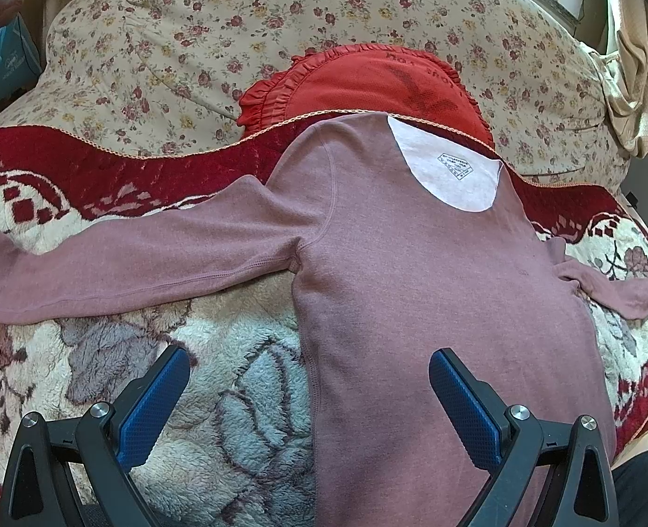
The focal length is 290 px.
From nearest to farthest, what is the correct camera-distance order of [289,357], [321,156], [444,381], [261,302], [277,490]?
1. [444,381]
2. [277,490]
3. [289,357]
4. [261,302]
5. [321,156]

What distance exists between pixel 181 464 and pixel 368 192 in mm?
275

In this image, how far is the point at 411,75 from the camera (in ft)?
1.102

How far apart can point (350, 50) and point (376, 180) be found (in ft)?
0.772

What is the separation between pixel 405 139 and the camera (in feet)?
1.015

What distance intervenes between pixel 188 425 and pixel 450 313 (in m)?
0.212

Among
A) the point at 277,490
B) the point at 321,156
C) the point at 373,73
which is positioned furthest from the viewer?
the point at 373,73

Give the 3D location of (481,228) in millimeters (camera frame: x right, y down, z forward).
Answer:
(194, -44, 318)

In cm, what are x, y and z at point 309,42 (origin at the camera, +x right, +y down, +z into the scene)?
(-1.8, -37.7, 38.6)

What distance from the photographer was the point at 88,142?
0.289m

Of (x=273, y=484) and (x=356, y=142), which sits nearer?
(x=273, y=484)

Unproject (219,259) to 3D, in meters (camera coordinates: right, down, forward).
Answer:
(-0.077, -0.003, 0.203)

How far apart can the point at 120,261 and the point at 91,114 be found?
1.195 ft

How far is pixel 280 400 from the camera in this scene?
0.535ft

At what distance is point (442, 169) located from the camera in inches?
12.47

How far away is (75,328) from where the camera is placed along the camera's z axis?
0.156 m

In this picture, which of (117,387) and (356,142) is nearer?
(117,387)

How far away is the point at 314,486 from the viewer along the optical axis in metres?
0.131

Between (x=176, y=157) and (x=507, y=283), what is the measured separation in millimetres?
444

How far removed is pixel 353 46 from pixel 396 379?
0.438 meters

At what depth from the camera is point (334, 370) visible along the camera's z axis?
16.6cm

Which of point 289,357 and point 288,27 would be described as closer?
point 289,357

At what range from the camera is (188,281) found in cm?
19.2
